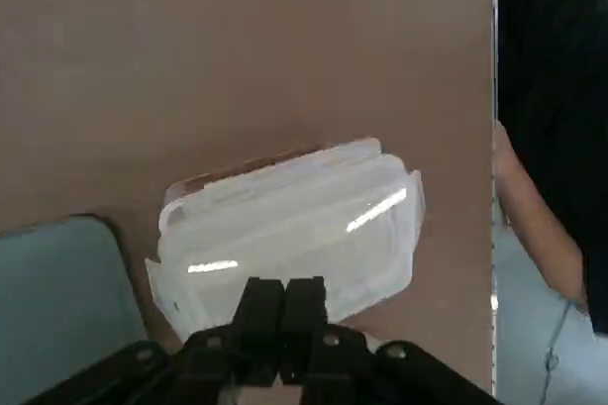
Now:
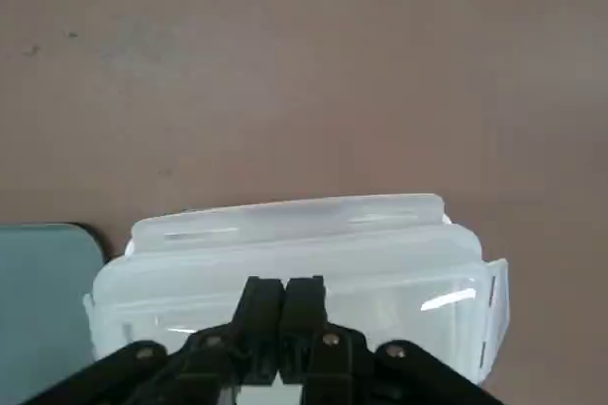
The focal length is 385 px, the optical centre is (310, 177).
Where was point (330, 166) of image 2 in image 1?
[282, 127]
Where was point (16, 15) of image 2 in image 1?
out of view
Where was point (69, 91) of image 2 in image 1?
[45, 102]
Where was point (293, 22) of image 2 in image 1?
[233, 12]
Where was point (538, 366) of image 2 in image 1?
[444, 239]
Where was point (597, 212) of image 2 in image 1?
[469, 125]
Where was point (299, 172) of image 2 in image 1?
[259, 136]
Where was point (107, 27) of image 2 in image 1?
[67, 37]
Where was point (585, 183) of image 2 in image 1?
[460, 106]
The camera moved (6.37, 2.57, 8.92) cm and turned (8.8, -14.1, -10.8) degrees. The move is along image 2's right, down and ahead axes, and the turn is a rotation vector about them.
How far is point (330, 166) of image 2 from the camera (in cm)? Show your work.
Match in image 1: (282, 127)
Lens distortion: small
With the camera's turn undone = (282, 127) rotated by (-8.8, 14.1, 10.8) degrees = (381, 191)
Disparity in x = 381 − 330 = 51 px
Pixels from centre = 381 − 310 = 71 px
Depth = (focal length × move right − pixels from centre × move ahead) / disparity = (385 × 6.37 − 71 × 8.92) / 51 = (2452.45 − 633.32) / 51 = 1819.13 / 51 = 35.7 cm
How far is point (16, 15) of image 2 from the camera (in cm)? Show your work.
Match in image 1: out of view, so can't triangulate
Depth ≈ 31.4 cm
